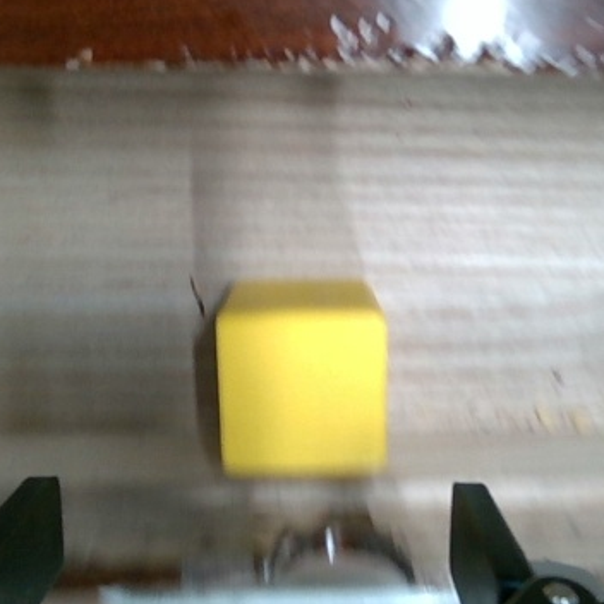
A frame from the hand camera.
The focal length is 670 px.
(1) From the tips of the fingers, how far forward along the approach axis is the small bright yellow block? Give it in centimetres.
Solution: 3.4
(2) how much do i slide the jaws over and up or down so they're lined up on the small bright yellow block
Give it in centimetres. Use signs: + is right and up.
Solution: [+0.9, +3.0]
